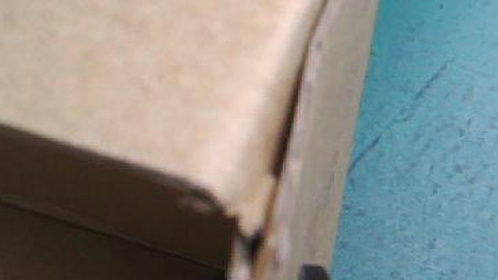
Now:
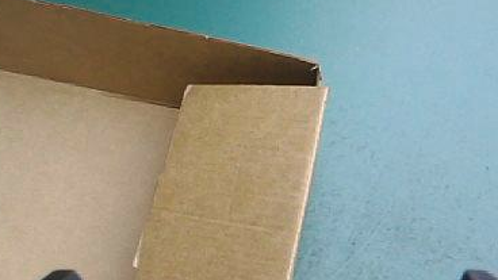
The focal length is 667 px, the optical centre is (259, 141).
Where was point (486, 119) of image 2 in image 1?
out of view
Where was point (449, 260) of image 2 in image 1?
out of view
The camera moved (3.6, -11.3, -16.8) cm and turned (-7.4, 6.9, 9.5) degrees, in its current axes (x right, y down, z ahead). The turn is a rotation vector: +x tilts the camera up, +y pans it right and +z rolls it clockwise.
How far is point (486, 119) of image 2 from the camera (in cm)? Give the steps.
In image 1: out of view, so can't triangulate
Depth ≈ 51.4 cm
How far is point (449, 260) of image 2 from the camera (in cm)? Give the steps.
In image 1: out of view, so can't triangulate
Depth ≈ 46.8 cm
